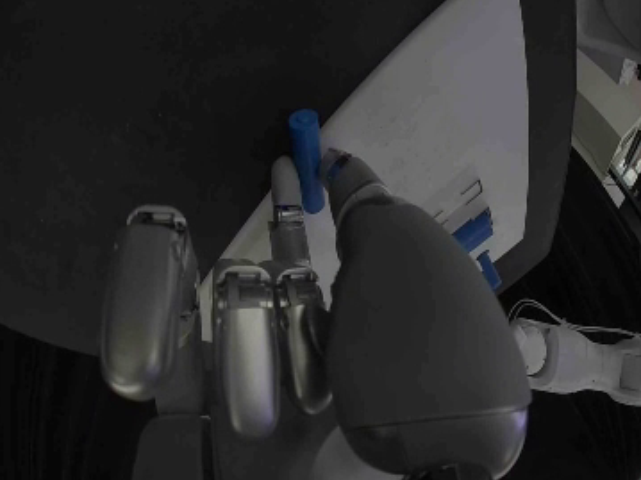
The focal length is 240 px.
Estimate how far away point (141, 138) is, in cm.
10.1
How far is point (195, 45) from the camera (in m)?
0.084
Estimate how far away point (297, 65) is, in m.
0.103
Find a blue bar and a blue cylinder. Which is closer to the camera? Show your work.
Blue bar: pixel (474, 232), depth: about 19.6 cm
Blue cylinder: pixel (304, 122), depth: about 11.1 cm
Comparison: 11.1 < 19.6
Answer: blue cylinder
